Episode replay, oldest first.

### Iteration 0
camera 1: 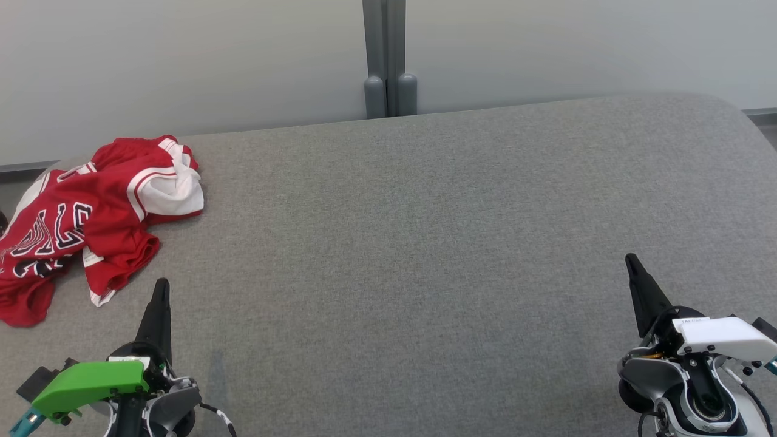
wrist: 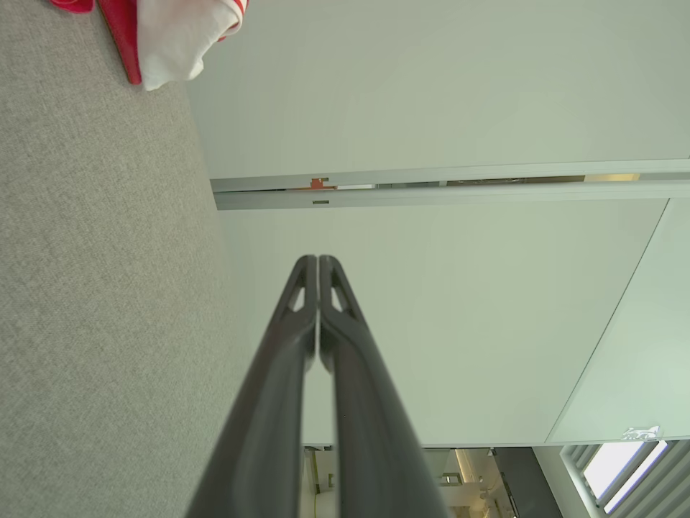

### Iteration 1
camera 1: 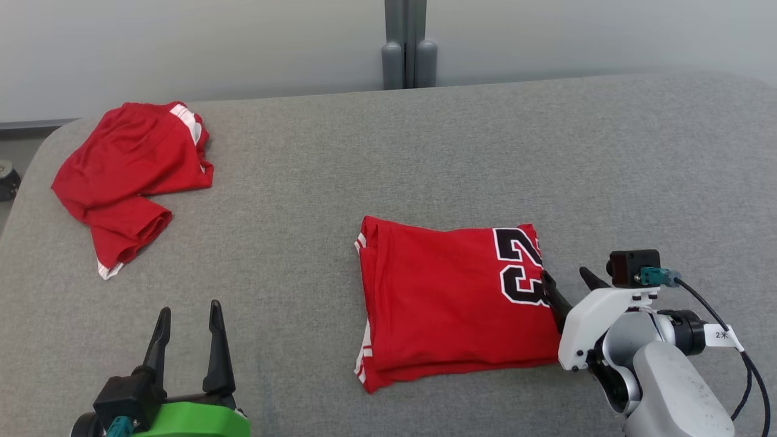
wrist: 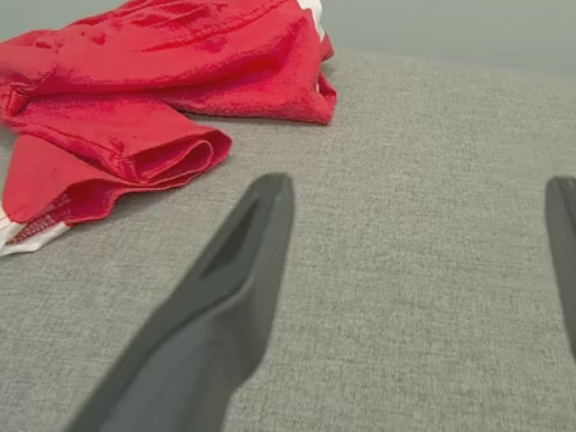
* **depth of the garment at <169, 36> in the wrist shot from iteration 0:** 20.0 cm
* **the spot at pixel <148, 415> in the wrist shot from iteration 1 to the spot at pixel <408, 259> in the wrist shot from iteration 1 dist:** 20.2 cm
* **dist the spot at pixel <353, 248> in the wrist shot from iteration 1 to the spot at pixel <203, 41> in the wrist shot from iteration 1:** 17.2 cm
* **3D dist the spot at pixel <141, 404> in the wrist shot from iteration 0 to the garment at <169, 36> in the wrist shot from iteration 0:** 25.2 cm
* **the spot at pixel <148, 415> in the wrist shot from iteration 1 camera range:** 7.1 cm
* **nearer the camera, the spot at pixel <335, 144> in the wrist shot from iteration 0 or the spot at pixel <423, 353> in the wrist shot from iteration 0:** The spot at pixel <335, 144> in the wrist shot from iteration 0
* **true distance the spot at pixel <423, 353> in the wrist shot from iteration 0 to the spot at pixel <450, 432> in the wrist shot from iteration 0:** 42.7 cm
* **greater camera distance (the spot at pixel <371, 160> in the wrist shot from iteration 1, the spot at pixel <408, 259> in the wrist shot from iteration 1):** The spot at pixel <371, 160> in the wrist shot from iteration 1
